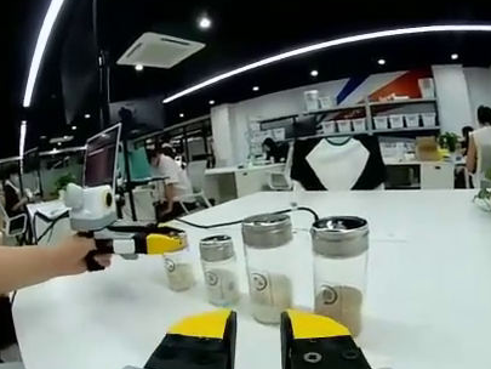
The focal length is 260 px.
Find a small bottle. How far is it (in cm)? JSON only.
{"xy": [218, 257], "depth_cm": 31.2}
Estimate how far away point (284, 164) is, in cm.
414.9
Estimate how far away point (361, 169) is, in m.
1.157
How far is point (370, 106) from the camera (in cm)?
453.8
